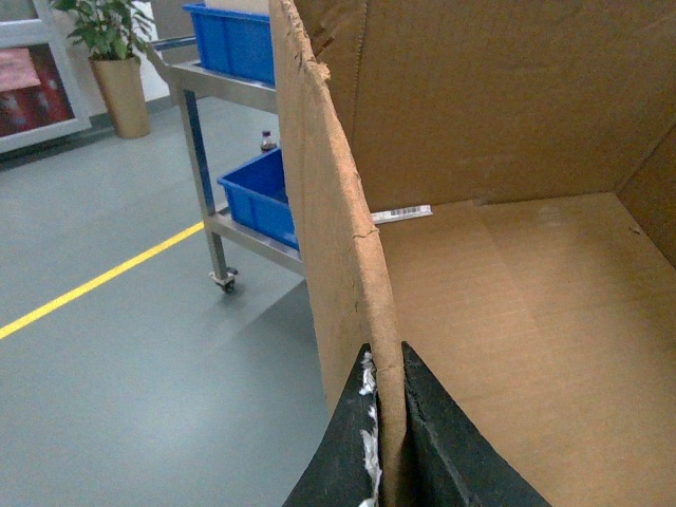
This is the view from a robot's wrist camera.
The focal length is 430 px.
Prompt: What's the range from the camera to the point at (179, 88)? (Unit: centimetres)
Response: Close to 114.4 cm.

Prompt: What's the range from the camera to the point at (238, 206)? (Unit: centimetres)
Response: Close to 133.9 cm.

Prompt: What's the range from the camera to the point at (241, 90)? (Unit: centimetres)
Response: Close to 104.6 cm.

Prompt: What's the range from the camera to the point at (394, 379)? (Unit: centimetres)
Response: Close to 8.0 cm.

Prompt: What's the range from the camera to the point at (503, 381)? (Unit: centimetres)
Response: Close to 28.0 cm.

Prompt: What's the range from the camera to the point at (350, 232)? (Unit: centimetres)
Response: Close to 9.6 cm.

